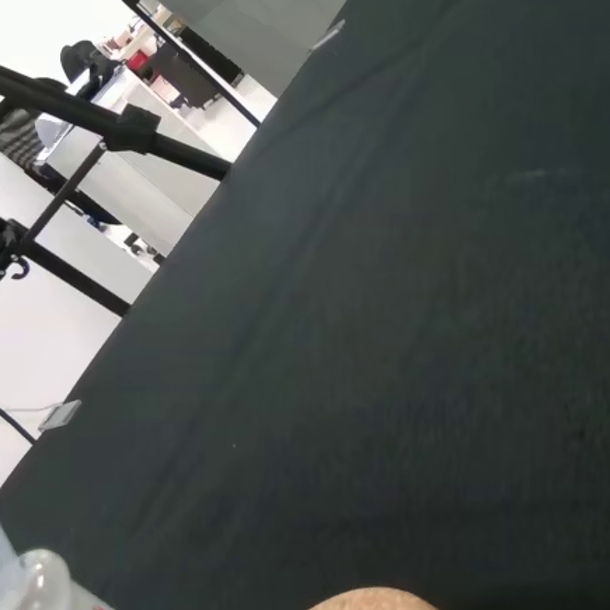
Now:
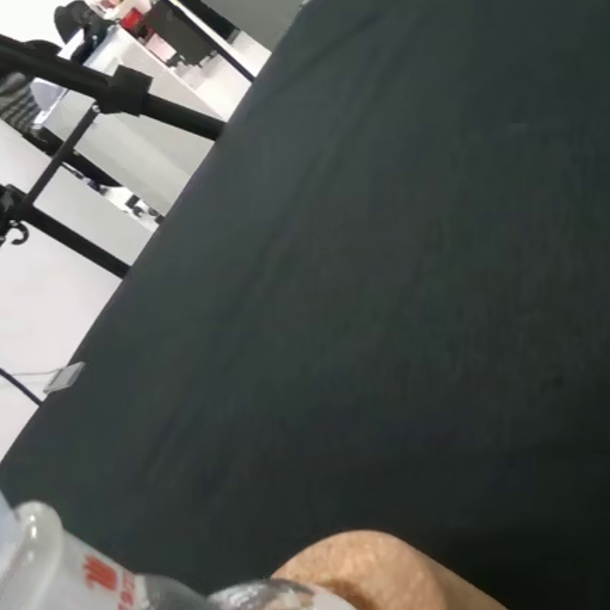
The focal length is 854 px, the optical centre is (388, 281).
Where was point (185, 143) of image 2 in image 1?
[187, 185]
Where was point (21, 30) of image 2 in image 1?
[27, 66]
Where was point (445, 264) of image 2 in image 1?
[459, 309]
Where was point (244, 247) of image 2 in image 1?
[250, 287]
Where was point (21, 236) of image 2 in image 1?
[22, 271]
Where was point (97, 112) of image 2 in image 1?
[104, 150]
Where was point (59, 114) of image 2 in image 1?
[63, 151]
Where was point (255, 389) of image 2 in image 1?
[260, 432]
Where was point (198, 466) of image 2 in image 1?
[198, 511]
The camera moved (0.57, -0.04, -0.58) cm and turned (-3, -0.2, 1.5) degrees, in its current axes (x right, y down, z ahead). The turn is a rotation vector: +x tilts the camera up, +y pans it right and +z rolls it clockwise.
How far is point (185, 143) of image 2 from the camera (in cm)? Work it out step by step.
Same point in image 1: (187, 185)
Lens distortion: small
With the camera's turn undone = (187, 185) rotated by (3, 0.2, -1.5) degrees = (186, 145)
Disparity in y = 145 - 143 = 2 px, too small to triangulate
Depth by eye ≈ 291.3 cm
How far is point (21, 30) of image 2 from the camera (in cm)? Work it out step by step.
Same point in image 1: (27, 66)
Lens distortion: small
With the camera's turn undone = (27, 66) rotated by (3, 0.2, -1.5) degrees = (19, 28)
Disparity in x = 19 - 21 = -2 px, too small to triangulate
Depth by eye ≈ 560.8 cm
